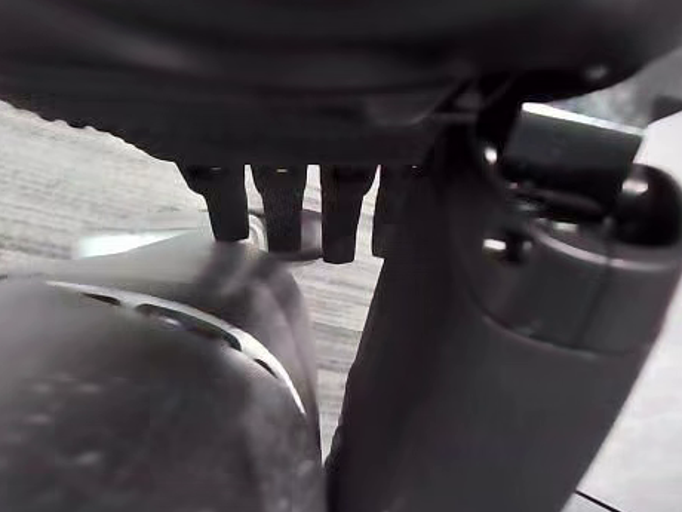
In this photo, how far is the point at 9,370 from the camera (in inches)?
2.13

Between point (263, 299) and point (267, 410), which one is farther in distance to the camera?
point (263, 299)

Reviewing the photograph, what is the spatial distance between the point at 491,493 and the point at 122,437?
5.7 cm

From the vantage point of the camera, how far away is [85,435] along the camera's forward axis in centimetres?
6.3

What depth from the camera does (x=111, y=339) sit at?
0.084 meters

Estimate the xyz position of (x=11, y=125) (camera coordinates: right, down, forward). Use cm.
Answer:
(-38.7, -15.3, 53.3)

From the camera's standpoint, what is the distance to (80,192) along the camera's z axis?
54.9 centimetres

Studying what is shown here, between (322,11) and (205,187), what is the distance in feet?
0.273

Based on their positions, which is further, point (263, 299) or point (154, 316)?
point (263, 299)

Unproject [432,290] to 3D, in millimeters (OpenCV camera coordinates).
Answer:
(13, 5, 65)

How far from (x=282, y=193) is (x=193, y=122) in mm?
59

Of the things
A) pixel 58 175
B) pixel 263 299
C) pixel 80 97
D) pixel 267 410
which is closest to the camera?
pixel 80 97

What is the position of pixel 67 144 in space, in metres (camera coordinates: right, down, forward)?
(-0.331, -0.134, 0.550)

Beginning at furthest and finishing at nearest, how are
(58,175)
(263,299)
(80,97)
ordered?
1. (58,175)
2. (263,299)
3. (80,97)

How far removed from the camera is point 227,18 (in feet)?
0.157

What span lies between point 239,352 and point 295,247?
2.22 inches

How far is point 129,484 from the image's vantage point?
5.9 centimetres

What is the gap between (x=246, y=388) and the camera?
0.090 metres

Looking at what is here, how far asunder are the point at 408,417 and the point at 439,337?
0.015m

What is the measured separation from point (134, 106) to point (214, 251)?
10.2 cm

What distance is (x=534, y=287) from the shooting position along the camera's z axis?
0.052m

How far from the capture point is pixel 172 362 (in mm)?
86

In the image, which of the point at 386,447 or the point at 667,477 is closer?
the point at 386,447
